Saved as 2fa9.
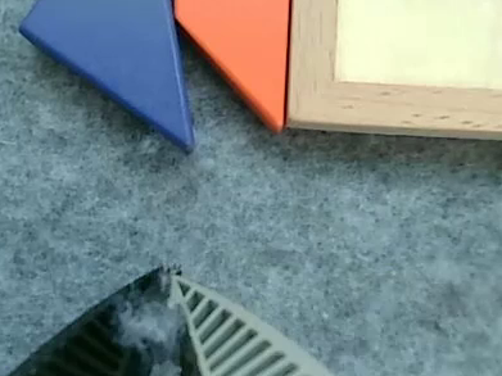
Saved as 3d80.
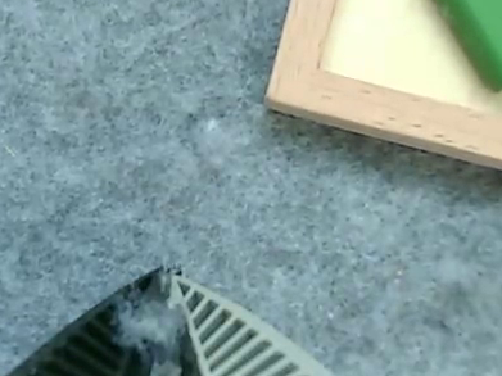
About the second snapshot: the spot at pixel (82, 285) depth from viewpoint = 13.0 cm
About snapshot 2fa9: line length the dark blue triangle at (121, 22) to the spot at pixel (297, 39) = 3.9 cm
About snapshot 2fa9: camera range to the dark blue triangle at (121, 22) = 12.7 cm
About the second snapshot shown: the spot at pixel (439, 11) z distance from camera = 13.7 cm
